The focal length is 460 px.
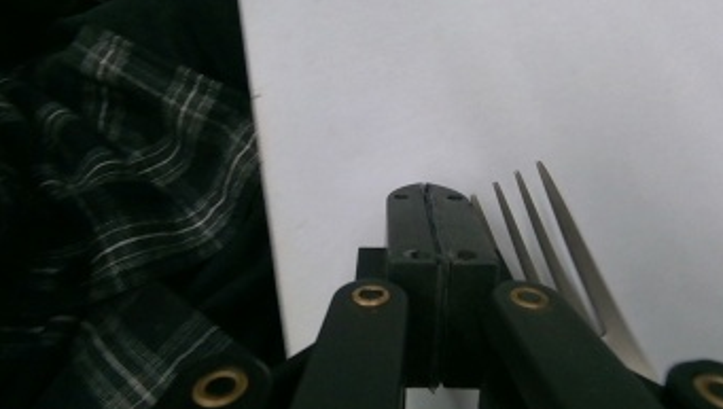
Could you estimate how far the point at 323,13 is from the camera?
6.26 inches

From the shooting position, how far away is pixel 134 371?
183 mm

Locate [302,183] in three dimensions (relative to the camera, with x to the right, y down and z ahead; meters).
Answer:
(-0.017, -0.006, 0.134)

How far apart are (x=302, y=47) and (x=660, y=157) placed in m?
0.112

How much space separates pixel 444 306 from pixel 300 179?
0.071m

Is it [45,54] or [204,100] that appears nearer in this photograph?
[204,100]

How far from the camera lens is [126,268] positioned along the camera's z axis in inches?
7.96

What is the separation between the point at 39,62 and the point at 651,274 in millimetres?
318

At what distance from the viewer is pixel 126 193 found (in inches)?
8.73

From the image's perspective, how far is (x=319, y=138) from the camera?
0.139 meters

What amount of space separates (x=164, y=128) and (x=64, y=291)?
9.6 cm

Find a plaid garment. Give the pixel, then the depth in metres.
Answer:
[87, 196], 0.212 metres

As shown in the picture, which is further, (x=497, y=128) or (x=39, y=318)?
(x=39, y=318)

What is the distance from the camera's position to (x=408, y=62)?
0.142 m

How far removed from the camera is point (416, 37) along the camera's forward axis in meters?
0.146

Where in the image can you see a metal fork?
(575, 244)

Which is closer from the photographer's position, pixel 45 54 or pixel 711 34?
pixel 711 34

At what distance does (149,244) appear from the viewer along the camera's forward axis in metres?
0.212

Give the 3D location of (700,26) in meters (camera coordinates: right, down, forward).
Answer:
(0.096, -0.051, 0.125)
